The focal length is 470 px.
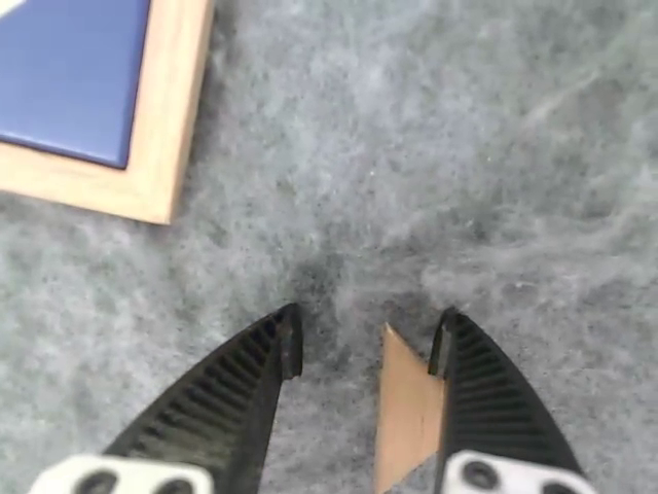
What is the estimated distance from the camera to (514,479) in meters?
0.071

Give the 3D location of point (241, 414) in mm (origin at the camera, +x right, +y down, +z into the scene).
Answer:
(-16, 32, 88)

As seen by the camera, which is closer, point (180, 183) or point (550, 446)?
point (550, 446)

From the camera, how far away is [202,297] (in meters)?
0.118

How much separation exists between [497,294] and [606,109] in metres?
0.052

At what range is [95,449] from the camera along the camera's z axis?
0.416 ft

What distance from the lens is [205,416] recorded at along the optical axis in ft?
0.285

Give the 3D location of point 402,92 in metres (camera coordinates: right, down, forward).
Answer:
(0.018, -0.035, 0.109)

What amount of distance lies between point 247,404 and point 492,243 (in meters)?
0.073

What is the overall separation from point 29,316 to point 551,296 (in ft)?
0.442

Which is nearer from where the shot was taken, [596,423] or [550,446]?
[550,446]

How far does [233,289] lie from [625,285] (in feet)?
0.342

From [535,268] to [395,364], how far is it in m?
0.045

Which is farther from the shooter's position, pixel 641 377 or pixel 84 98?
pixel 641 377

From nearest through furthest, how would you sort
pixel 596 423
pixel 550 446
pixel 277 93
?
pixel 550 446
pixel 277 93
pixel 596 423

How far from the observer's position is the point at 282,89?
10.7cm

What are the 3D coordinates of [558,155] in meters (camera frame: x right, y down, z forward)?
(0.058, -0.021, 0.116)

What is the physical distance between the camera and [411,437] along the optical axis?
0.421 feet

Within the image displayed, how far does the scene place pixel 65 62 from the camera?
0.096m

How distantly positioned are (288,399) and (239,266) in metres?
0.040

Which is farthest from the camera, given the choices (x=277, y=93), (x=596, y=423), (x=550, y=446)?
(x=596, y=423)

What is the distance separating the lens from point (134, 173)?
101mm

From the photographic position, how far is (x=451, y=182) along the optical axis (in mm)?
116
